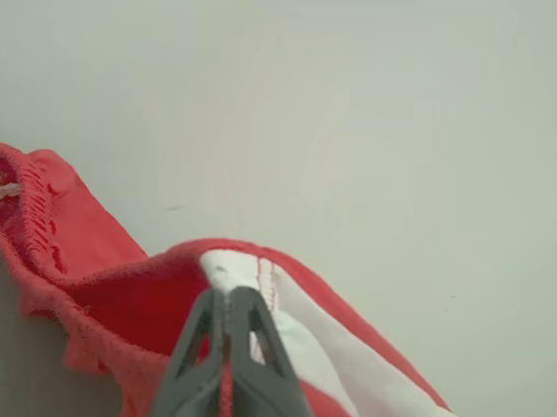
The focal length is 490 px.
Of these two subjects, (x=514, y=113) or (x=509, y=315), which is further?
(x=509, y=315)

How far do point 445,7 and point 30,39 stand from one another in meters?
0.380

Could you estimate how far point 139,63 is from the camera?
0.456 m

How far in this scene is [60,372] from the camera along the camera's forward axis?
210 mm

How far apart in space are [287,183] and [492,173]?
24.1cm

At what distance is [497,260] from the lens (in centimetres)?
65.3

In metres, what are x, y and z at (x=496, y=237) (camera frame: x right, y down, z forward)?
(0.270, 0.038, 0.639)

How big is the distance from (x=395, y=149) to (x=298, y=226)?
0.136 meters

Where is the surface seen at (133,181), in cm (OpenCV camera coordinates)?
(-15.1, -2.9, 50.9)

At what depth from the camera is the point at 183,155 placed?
0.511 metres

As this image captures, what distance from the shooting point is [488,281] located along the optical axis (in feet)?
2.185

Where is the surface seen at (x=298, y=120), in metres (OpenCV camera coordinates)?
(0.019, -0.089, 0.528)

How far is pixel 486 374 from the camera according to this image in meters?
0.712

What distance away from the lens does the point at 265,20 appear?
472 millimetres

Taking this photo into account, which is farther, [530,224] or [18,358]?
[530,224]

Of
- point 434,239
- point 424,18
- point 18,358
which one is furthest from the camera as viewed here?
point 434,239

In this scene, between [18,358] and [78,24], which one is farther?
[78,24]

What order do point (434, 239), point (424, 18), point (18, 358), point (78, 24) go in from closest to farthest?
point (18, 358), point (78, 24), point (424, 18), point (434, 239)

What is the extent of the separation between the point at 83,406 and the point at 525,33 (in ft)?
1.746

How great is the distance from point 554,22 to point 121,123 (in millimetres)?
432

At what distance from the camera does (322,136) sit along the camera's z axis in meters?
0.544

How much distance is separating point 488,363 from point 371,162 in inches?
14.47

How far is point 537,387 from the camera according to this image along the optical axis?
790 mm
